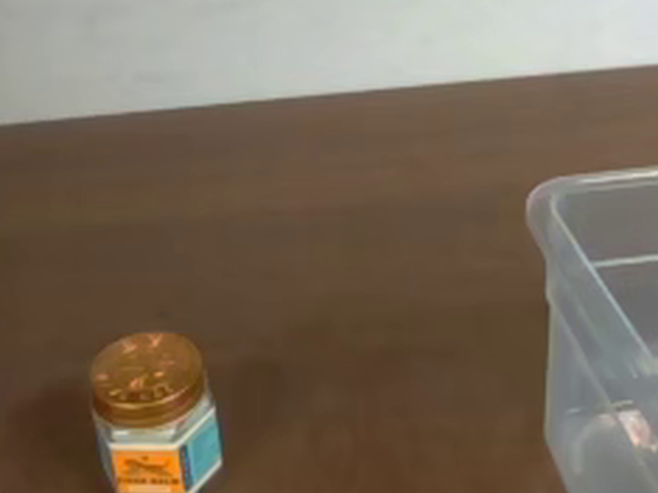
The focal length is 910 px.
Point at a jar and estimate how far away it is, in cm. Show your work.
Pixel: (147, 376)
Endpoints: (99, 431), (215, 408)
Size in pixels = sqrt((215 - 99)^2 + (431 - 408)^2) = 118 px
Actual size: about 3.8 cm
Distance = focal length * actual size / size in pixels = 910 * 3.8 / 118 = 29.3 cm
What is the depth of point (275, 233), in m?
0.471
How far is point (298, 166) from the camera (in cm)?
53.6
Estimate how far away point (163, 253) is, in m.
0.462
